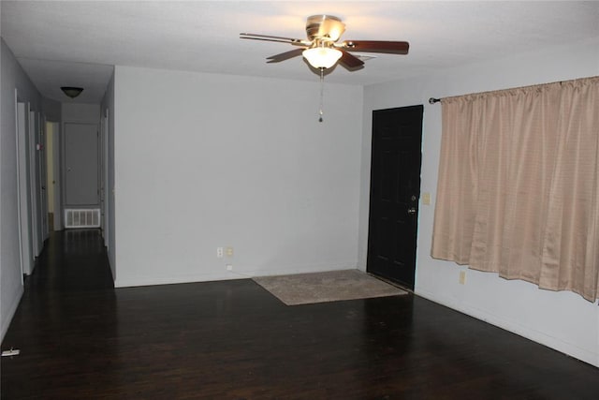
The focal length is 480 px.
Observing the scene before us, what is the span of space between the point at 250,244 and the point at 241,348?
2.31 metres

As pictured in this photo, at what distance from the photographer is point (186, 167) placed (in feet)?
18.5

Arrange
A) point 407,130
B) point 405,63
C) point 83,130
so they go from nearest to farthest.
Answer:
point 405,63
point 407,130
point 83,130

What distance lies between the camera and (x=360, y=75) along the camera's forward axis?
217 inches

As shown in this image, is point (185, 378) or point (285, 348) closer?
point (185, 378)

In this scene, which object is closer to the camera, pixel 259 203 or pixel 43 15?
pixel 43 15

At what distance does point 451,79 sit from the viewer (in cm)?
493

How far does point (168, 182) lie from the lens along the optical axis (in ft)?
18.2

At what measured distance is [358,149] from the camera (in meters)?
6.49

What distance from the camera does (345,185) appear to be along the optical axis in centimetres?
649

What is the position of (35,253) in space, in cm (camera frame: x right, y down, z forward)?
(-365, 74, 659)

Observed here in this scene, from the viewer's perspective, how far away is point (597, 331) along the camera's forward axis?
11.9 feet

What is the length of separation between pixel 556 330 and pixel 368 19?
292 centimetres

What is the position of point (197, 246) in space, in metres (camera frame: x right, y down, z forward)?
(-1.22, 0.56, 5.75)

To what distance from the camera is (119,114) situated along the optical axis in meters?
5.29

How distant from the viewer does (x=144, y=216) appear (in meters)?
5.50

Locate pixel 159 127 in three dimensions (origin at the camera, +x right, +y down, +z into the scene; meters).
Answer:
(-1.60, -0.82, 5.46)

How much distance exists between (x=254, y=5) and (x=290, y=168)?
3305 mm

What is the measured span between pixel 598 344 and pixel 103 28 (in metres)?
4.44

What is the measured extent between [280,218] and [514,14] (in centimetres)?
380

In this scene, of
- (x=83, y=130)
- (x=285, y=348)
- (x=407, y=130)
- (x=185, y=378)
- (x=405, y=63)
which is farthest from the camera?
(x=83, y=130)

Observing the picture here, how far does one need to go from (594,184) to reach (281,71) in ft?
10.8

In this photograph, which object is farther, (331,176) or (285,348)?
(331,176)
